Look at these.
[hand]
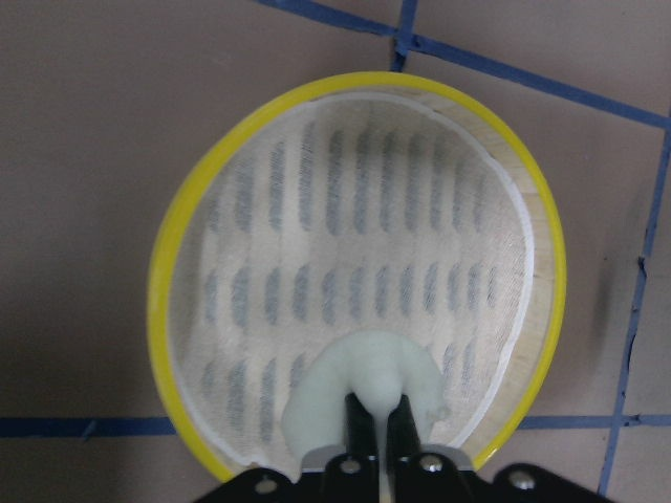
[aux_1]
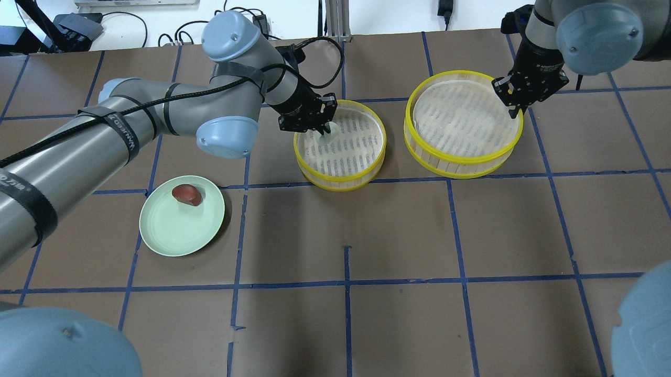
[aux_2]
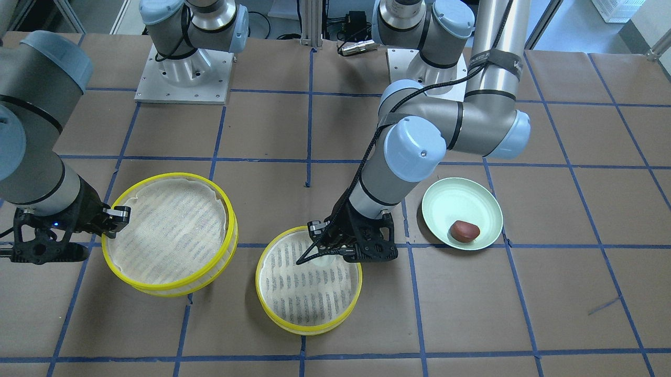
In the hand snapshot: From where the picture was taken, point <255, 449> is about 206 millimeters away.
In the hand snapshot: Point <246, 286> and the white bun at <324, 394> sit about 71 millimeters from each other.
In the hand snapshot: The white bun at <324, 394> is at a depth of 180 millimeters.
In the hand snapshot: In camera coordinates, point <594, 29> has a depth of 339 millimeters.
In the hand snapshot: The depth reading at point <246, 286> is 227 millimeters.
